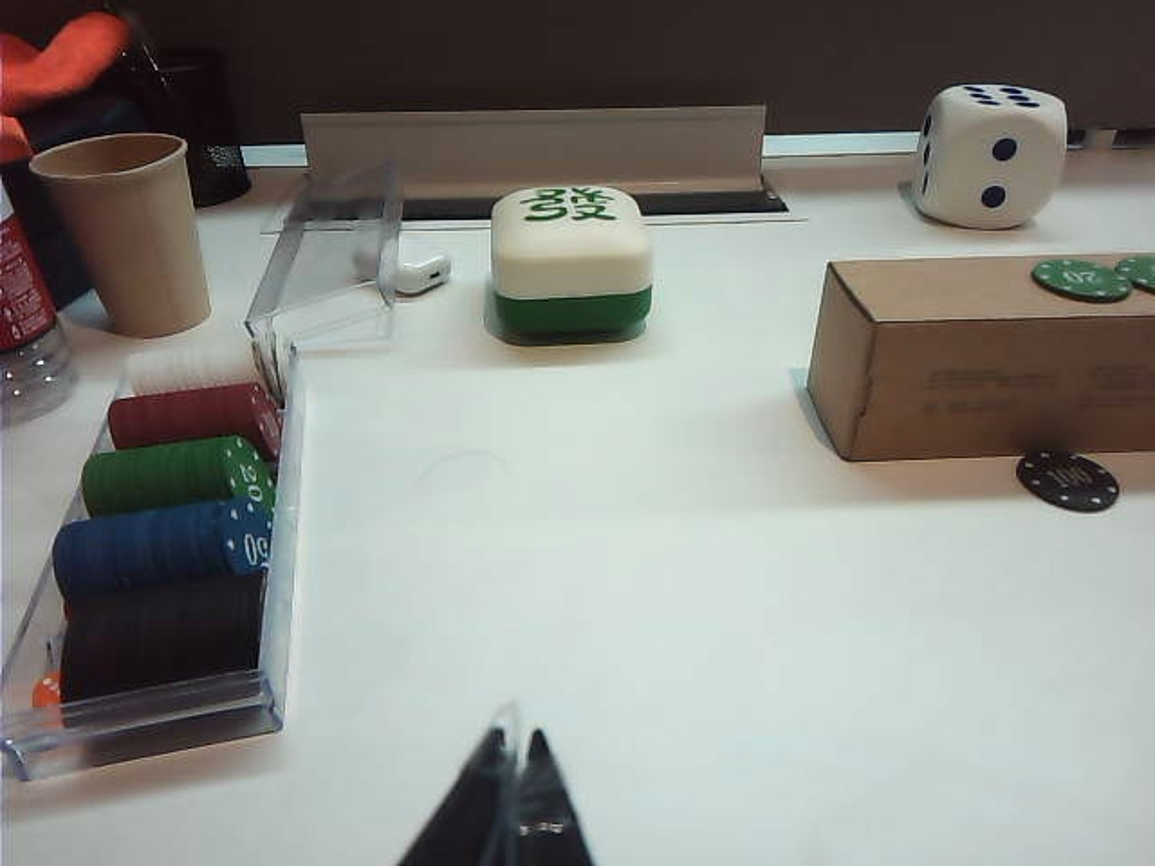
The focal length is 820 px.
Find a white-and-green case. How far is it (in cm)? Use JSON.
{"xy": [571, 264], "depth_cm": 41.6}
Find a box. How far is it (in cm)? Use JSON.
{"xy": [984, 359], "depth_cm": 33.2}
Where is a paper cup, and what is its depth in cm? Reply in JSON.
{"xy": [121, 233], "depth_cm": 41.7}
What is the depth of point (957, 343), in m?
0.33
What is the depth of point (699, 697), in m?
0.26
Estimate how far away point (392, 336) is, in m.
0.45
